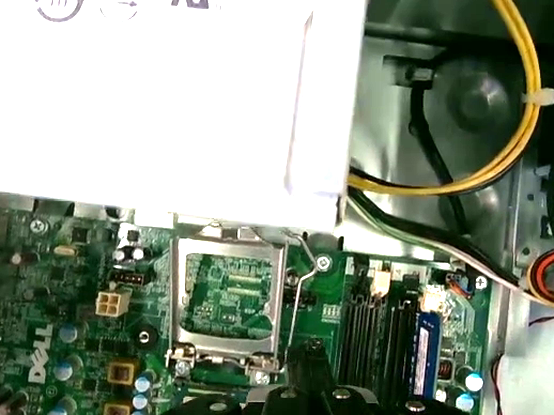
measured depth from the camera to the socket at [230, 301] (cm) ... 20
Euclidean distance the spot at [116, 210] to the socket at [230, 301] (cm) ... 7
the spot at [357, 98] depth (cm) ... 21
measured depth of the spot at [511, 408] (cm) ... 20
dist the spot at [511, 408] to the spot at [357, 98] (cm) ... 17
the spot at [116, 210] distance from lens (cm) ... 20
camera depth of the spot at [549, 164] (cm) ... 19
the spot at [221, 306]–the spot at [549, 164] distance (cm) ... 17
